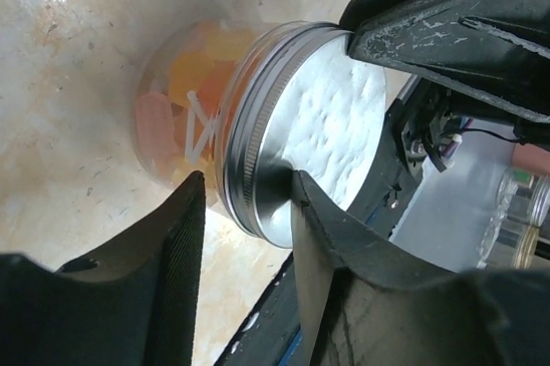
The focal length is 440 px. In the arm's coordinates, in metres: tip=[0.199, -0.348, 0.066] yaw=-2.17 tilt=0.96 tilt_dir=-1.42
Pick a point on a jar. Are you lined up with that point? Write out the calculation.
Jar: at (260, 105)
Where the gripper would land, going straight down: (248, 181)
Offset right in the image ≈ -0.004 m
Offset up in the image ≈ 0.029 m
Image right, in the arm's axes = (cos(yaw), sin(yaw)) = (cos(-2.17), sin(-2.17)) = (-0.564, -0.826)
Image up, in the arm's axes = (-sin(yaw), cos(yaw)) = (0.826, -0.564)
Move = offset right * image right + offset up * image up = -0.004 * (-0.564, -0.826) + 0.029 * (0.826, -0.564) = (0.026, -0.013) m
Target = tip + move = (0.199, -0.348) + (0.026, -0.013) = (0.225, -0.361) m
Length of the move = sqrt(0.026^2 + (-0.013)^2) = 0.029 m
Lined up (within 0.02 m)? 0.029 >= 0.02, so no
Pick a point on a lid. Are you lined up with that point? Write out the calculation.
Lid: at (307, 125)
Where the gripper would land, going straight down: (248, 181)
Offset right in the image ≈ 0.014 m
Offset up in the image ≈ 0.020 m
Image right, in the arm's axes = (cos(yaw), sin(yaw)) = (cos(-2.17), sin(-2.17)) = (-0.564, -0.826)
Image up, in the arm's axes = (-sin(yaw), cos(yaw)) = (0.826, -0.564)
Move = offset right * image right + offset up * image up = 0.014 * (-0.564, -0.826) + 0.020 * (0.826, -0.564) = (0.009, -0.023) m
Target = tip + move = (0.199, -0.348) + (0.009, -0.023) = (0.208, -0.371) m
Length of the move = sqrt(0.009^2 + (-0.023)^2) = 0.025 m
Lined up (within 0.02 m)? 0.025 >= 0.02, so no
